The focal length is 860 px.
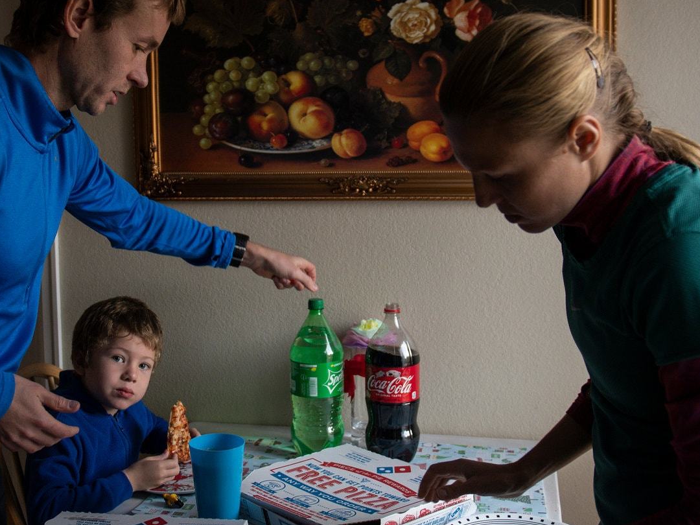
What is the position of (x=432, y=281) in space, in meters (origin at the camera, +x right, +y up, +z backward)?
(0.20, -0.05, -2.13)

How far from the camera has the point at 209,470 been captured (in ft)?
4.10

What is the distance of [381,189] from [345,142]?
0.48ft

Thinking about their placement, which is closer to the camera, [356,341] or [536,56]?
[536,56]

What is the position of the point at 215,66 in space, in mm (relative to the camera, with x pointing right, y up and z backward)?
(-339, 492, -2128)

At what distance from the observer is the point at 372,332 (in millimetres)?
2088

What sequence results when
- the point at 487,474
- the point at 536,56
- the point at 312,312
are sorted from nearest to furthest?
the point at 536,56
the point at 487,474
the point at 312,312

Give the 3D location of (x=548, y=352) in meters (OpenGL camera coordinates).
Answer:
(0.47, -0.22, -2.12)

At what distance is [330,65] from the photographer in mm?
2089

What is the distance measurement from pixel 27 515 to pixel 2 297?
442 mm

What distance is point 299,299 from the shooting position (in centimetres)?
219

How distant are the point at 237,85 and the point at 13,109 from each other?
3.13 ft

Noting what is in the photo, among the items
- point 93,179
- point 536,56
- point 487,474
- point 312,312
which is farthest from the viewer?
point 312,312

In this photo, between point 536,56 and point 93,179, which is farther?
point 93,179

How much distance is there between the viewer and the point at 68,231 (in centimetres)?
222

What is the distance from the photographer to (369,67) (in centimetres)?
207

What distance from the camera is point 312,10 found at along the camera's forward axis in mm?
2075

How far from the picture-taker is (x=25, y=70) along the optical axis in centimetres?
124

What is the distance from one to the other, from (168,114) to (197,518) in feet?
3.92

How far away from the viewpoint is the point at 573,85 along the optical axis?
909 mm

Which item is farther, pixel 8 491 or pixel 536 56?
pixel 8 491

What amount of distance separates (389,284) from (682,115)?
0.76m

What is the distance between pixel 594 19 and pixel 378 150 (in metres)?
0.56
